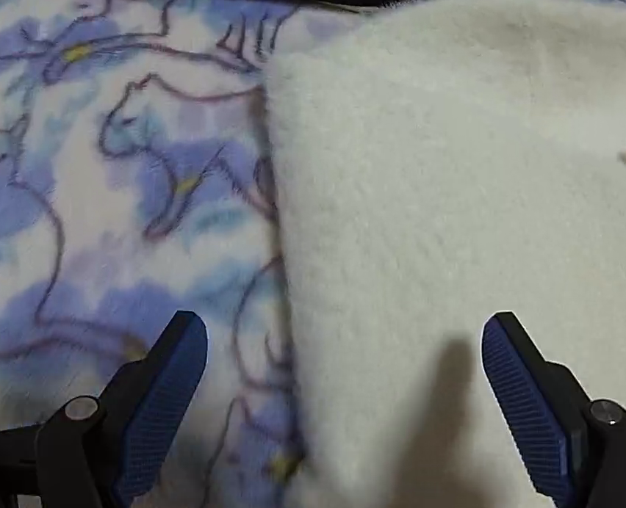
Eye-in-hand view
Judging by eye, the surface at (156, 281) is 15 cm from the camera.
Going straight from the surface at (98, 44) to the surface at (156, 281) covers 11 cm.
Between the surface at (457, 448) and the surface at (78, 167), the lens is nearest to the surface at (457, 448).
The estimated distance from the surface at (289, 171) to the surface at (457, 448) is 11 cm.
The surface at (98, 44) sits 17 cm from the camera.
